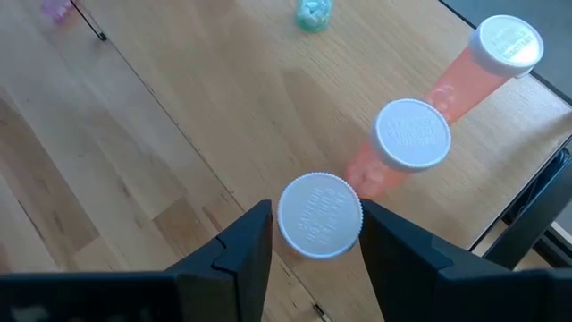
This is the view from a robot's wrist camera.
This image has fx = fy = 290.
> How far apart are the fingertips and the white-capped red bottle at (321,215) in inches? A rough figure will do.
1
